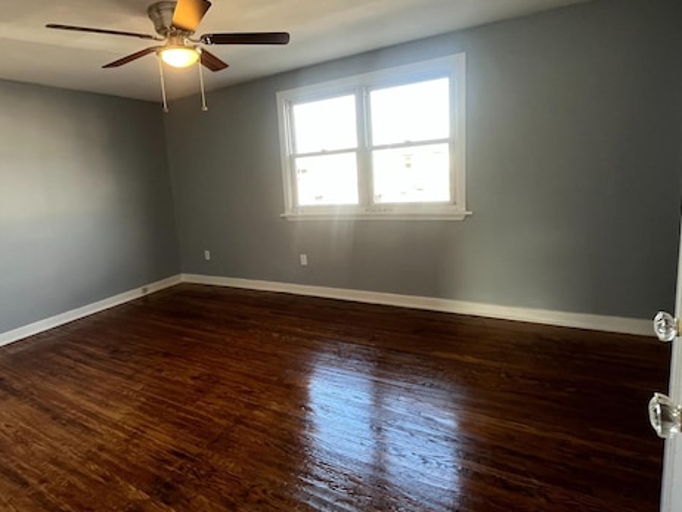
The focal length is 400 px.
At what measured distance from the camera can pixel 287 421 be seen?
7.51ft

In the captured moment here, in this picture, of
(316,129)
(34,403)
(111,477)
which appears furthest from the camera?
(316,129)

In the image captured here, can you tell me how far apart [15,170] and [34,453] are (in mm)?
2708

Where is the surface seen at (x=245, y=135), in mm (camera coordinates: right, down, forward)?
(-1106, -1402, 4399)

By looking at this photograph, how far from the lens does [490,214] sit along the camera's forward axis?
3.46m

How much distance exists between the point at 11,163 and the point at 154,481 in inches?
129

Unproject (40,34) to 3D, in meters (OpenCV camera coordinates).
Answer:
(-2.05, -1.51, 2.42)

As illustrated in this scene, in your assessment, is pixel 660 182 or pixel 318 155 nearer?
pixel 660 182

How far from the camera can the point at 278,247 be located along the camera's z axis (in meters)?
4.57

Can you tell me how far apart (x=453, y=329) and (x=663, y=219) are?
5.35ft

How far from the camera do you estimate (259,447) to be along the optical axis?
2.07 metres

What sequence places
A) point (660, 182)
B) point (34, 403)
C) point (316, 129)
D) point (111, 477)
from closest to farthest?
1. point (111, 477)
2. point (34, 403)
3. point (660, 182)
4. point (316, 129)

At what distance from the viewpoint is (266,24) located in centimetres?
271

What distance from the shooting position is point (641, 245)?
10.1 feet

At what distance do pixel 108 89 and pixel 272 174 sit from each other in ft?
6.45

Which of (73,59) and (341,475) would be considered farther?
(73,59)

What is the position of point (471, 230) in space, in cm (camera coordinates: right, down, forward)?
(111, -23, 357)

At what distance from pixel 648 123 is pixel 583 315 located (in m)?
1.46

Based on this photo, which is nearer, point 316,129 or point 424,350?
point 424,350

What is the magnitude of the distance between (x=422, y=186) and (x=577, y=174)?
1178 mm

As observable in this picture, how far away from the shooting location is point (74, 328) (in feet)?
12.4

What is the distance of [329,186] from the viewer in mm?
4162

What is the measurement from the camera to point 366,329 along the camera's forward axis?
11.5 feet
